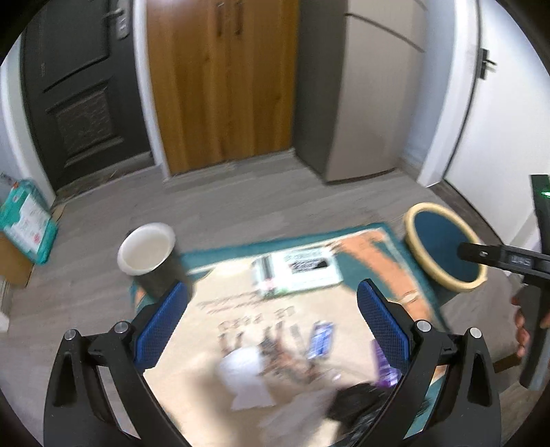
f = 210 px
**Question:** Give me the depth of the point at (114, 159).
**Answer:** 1048 mm

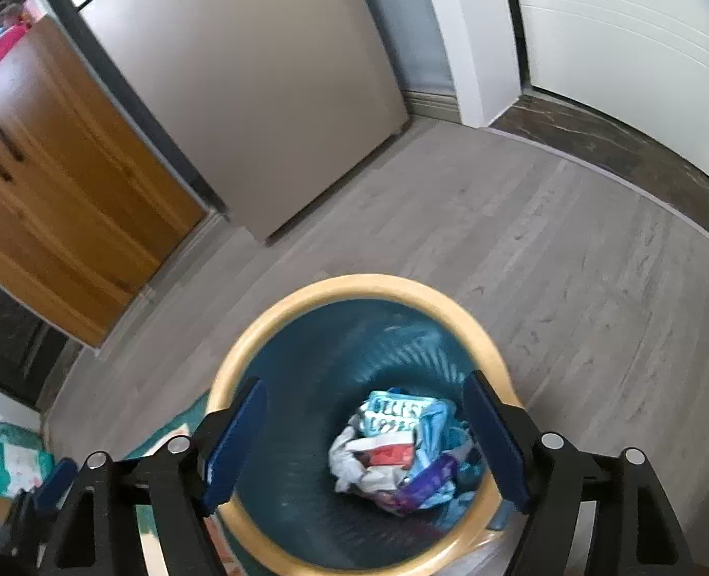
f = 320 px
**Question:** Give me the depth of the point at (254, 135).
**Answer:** 591 mm

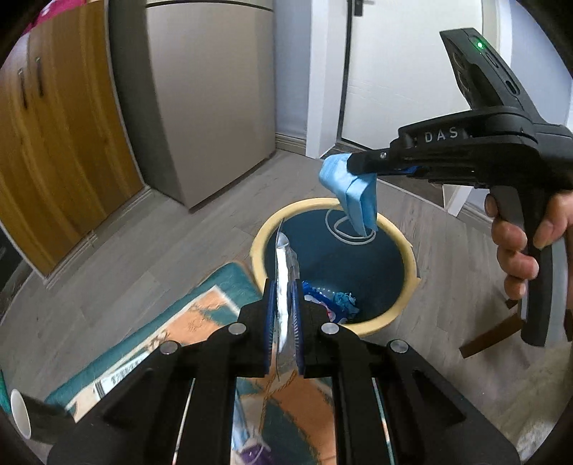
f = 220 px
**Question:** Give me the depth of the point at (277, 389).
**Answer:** 216 mm

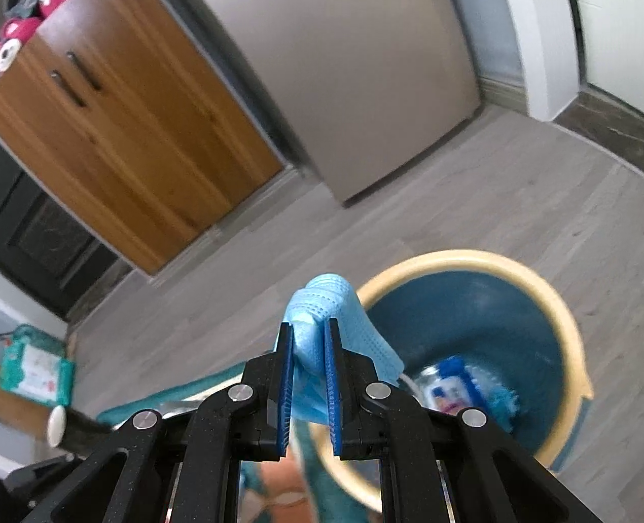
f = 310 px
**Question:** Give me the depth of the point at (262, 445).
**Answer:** 65 mm

